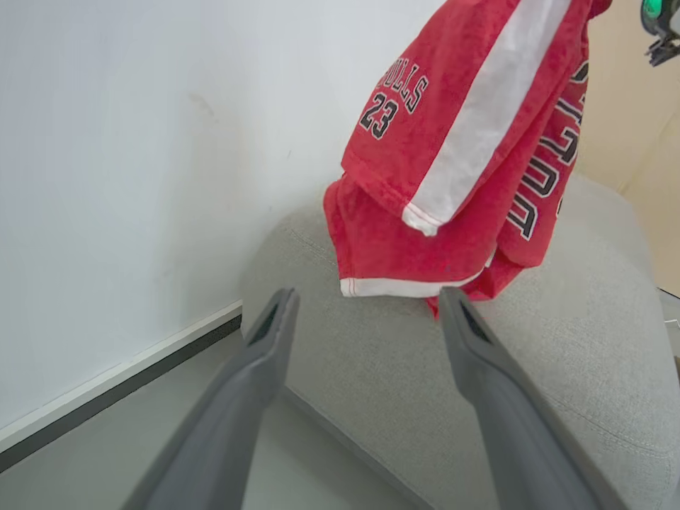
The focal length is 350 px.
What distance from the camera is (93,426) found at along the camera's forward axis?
19.64 inches

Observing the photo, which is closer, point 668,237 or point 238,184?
point 238,184

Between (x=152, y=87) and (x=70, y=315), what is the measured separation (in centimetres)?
27.3

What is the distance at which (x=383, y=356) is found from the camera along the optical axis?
15.04 inches

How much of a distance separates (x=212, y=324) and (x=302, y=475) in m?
0.294

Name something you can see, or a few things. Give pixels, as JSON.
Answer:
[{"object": "red jersey", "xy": [396, 234]}]

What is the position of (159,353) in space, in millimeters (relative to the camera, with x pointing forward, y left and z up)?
(546, 282, -155)

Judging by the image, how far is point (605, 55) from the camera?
3.097ft

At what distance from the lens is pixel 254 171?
53.2cm

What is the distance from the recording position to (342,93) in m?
0.603

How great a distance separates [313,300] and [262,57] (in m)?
0.315

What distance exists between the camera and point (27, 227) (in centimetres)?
33.4

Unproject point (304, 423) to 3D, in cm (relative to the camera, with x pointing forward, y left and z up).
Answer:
(49.1, 5.1, -24.3)

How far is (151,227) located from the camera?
1.445ft

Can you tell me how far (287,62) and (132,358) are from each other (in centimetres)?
47.4

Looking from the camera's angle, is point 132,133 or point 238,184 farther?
point 238,184

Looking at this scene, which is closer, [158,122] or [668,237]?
[158,122]

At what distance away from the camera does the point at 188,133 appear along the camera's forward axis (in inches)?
16.57
